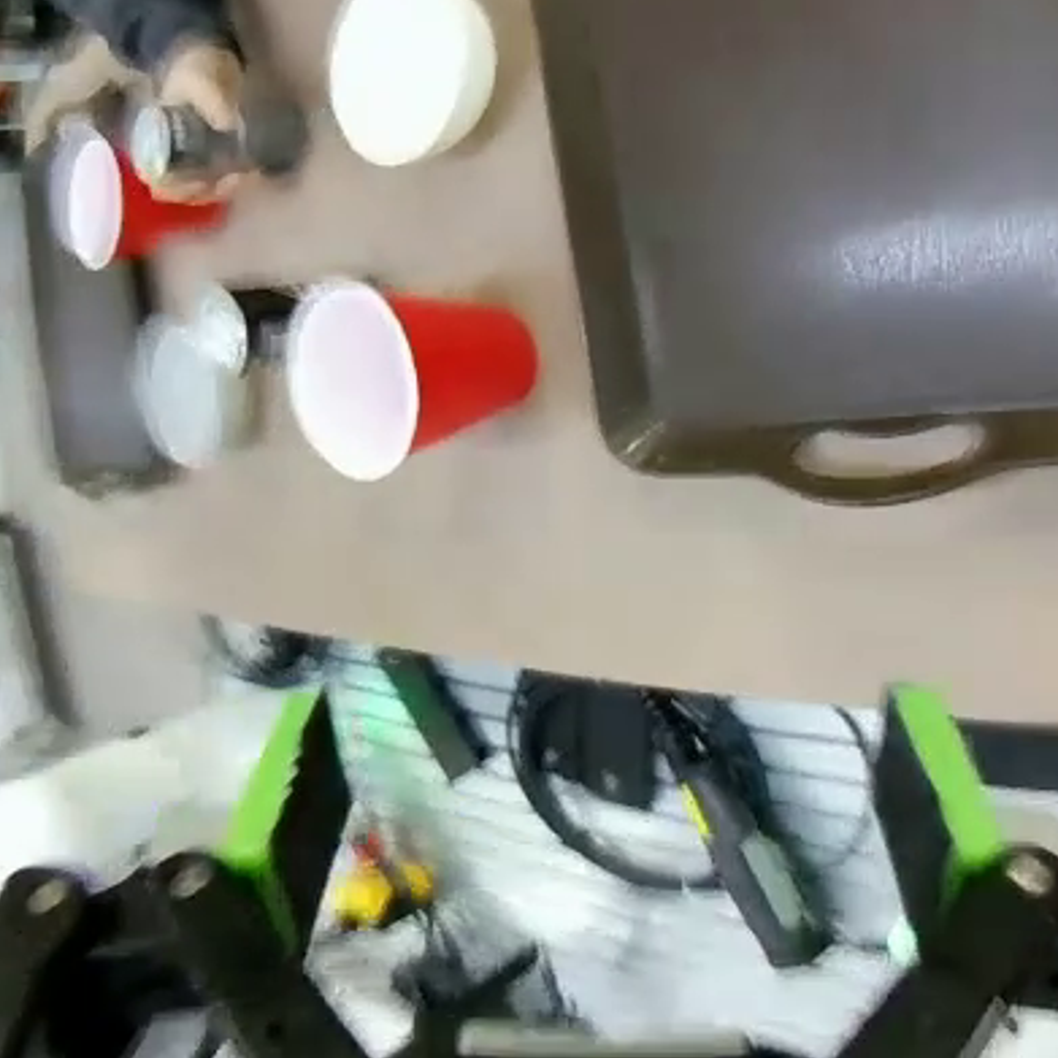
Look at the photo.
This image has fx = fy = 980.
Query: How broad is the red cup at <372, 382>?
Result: 0.088 m.
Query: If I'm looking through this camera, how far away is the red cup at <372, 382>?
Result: 0.515 m.
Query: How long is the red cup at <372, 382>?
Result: 0.124 m.
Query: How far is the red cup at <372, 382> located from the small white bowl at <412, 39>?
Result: 0.190 m.
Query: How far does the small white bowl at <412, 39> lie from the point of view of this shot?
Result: 0.501 m.
